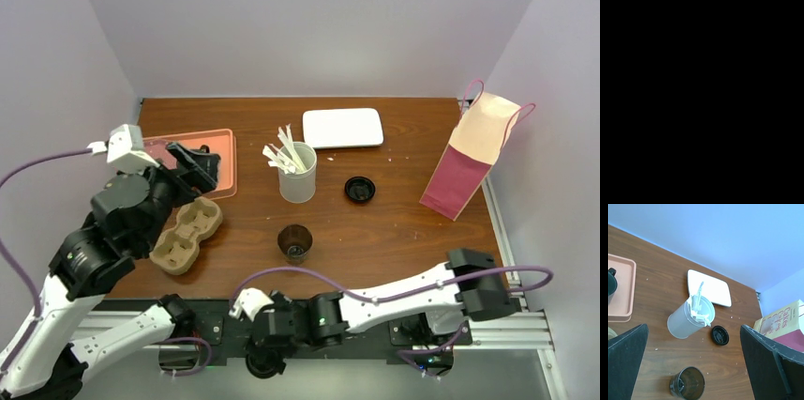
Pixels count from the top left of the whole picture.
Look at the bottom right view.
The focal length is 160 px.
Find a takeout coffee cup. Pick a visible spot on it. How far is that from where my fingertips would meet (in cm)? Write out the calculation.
Where the fingertips would meet: pixel (693, 329), depth ≈ 14.8 cm
Takeout coffee cup: pixel (688, 383), depth ≈ 50.5 cm
Forward = object depth - fingertip depth = 50.5 - 14.8 = 35.7 cm
Right of the fingertips ≈ -3.6 cm
Down from the fingertips ≈ 23.3 cm
Straight-line distance = √(forward² + right² + down²) = √(35.7² + (-3.6)² + 23.3²) = 42.8 cm
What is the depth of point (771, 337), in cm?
67.8
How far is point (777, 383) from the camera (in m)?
0.079
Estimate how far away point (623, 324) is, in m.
0.498
